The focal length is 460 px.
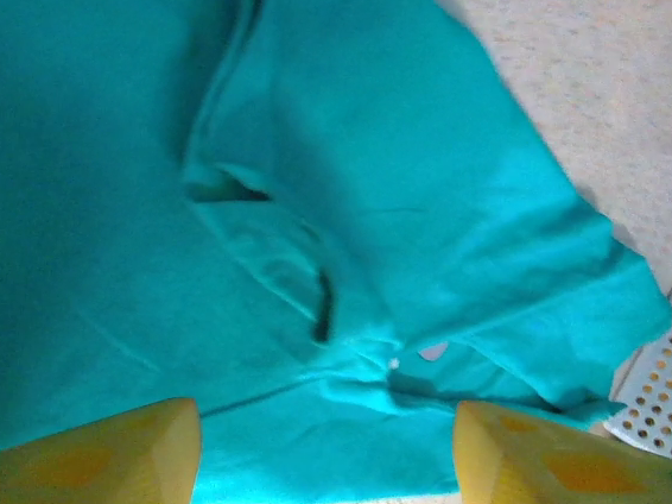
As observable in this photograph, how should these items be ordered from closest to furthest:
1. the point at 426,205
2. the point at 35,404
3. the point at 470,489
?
the point at 470,489
the point at 35,404
the point at 426,205

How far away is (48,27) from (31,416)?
10.4cm

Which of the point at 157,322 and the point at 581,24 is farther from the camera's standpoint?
the point at 581,24

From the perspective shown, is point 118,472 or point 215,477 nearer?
point 118,472

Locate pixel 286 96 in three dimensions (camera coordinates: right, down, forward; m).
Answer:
(-0.015, -0.049, 0.145)

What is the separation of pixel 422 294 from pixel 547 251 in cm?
10.1

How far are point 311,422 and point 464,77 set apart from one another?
0.157m

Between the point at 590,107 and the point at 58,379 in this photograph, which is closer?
the point at 58,379

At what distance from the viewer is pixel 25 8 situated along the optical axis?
0.323 ft

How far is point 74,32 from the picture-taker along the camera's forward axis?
0.105 metres

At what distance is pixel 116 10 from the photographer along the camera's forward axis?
0.355ft

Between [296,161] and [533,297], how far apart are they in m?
0.185

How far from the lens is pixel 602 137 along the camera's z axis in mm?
291

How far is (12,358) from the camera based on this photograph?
4.77 inches

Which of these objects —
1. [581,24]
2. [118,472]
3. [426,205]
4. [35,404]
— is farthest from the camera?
[581,24]

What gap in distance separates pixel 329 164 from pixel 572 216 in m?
0.184

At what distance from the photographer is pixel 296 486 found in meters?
0.200

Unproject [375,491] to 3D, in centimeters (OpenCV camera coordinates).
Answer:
(2.1, 12.6, 24.1)

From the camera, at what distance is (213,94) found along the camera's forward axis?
0.129 meters

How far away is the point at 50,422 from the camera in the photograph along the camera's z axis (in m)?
0.132

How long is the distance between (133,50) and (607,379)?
427mm

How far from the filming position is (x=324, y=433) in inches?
8.15

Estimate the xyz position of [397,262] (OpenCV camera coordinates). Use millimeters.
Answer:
(26, 4, 202)
